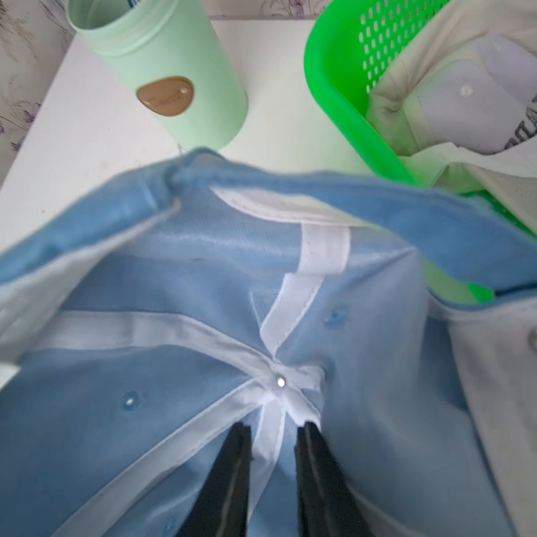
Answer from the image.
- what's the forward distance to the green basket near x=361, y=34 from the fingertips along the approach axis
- The fingertips would come level with the green basket near x=361, y=34 after a forward move of 9.9in.
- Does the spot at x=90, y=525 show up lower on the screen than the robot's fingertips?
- Yes.
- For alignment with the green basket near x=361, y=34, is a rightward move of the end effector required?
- yes
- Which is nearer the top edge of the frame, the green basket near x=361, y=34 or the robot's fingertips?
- The green basket near x=361, y=34 is closer to the top edge than the robot's fingertips.
